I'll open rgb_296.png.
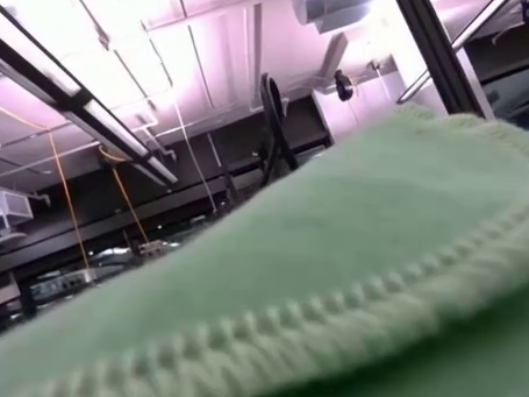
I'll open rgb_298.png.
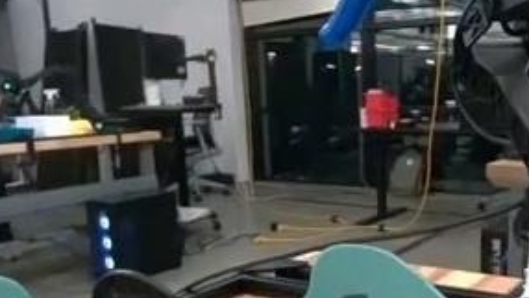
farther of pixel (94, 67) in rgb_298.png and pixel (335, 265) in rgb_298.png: Pixel (94, 67) in rgb_298.png.
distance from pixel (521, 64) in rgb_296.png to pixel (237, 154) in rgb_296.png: 3.73m.
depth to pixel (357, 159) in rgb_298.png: 5.39m.
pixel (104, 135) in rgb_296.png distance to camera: 2.48m.
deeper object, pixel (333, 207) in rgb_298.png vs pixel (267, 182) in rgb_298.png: Pixel (267, 182) in rgb_298.png.
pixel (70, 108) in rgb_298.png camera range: 3.99m.
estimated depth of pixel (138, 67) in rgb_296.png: 3.38m.
